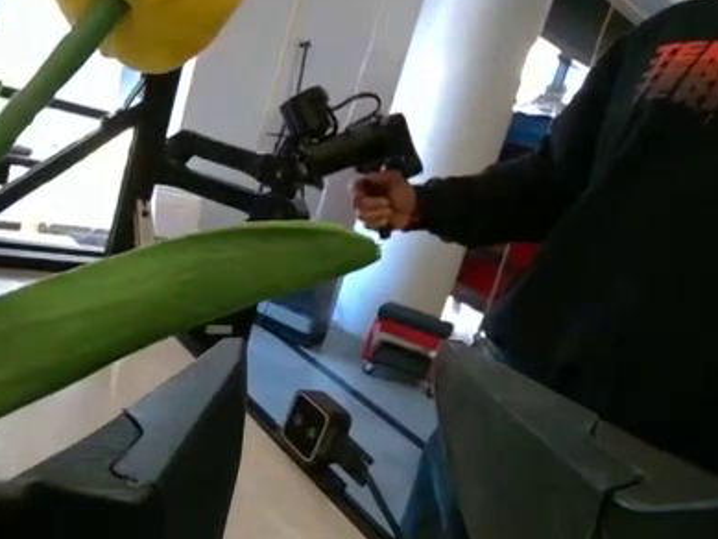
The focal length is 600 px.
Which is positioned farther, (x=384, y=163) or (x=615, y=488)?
(x=384, y=163)

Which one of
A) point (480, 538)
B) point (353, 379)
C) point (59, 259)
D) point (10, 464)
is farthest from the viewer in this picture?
point (353, 379)

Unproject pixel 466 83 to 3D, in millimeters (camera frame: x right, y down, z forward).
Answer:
(562, -995, 3263)

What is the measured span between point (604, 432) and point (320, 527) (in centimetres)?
39.0

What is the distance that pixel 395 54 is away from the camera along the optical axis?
330.2 cm

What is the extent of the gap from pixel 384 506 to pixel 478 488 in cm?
40.6

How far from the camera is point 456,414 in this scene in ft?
0.31

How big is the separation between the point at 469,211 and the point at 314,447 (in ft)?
1.33

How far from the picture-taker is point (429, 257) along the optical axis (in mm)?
3602

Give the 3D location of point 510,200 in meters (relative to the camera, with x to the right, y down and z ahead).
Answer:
(0.186, -0.087, 0.770)

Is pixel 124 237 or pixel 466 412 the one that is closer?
pixel 466 412

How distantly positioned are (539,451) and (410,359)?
11.387 feet

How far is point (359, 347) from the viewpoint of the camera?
379.7cm

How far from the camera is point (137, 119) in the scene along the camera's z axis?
728 mm

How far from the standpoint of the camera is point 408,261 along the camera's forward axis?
3616 millimetres

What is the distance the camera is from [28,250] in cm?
73.6

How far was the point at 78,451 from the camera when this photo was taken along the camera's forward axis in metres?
0.06

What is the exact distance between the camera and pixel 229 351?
0.10 meters

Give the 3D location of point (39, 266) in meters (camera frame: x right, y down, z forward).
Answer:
(-0.407, -0.003, 0.719)

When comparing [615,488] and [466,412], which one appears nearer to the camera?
[615,488]

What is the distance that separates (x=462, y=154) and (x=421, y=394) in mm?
1342

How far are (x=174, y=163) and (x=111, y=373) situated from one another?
1.154 ft

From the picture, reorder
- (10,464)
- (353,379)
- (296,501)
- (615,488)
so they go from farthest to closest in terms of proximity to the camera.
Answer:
1. (353,379)
2. (296,501)
3. (10,464)
4. (615,488)
